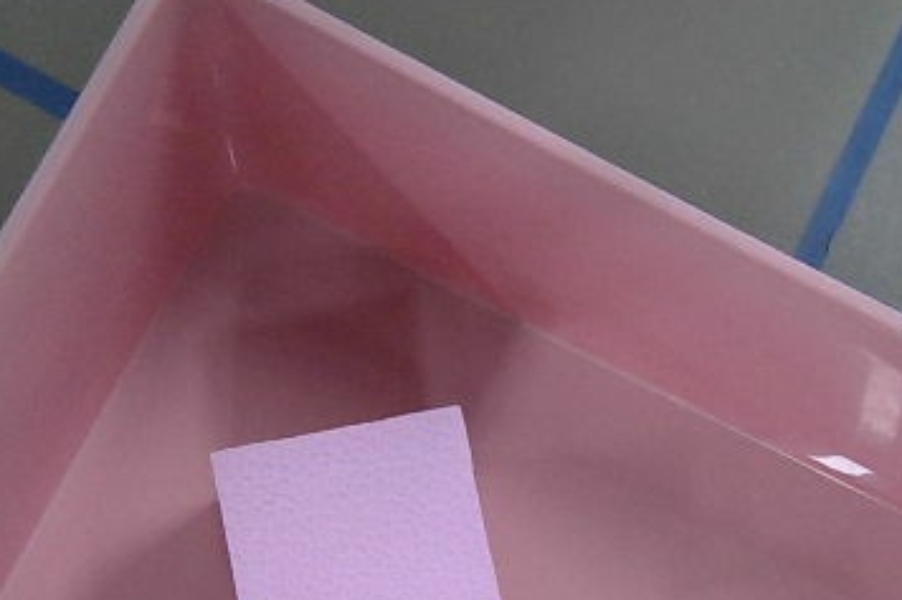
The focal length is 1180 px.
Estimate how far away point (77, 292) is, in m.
0.292
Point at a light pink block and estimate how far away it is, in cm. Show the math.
Location: (355, 543)
Opposite edges: (236, 576), (482, 529)
Apparent span = √((482 - 236)² + (576 - 529)²) = 250 px
Actual span ≈ 5.9 cm
Depth = focal length × actual span / apparent span = 1180 × 5.9 / 250 = 27.8 cm
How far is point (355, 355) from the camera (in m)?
0.359
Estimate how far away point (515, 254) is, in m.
0.321
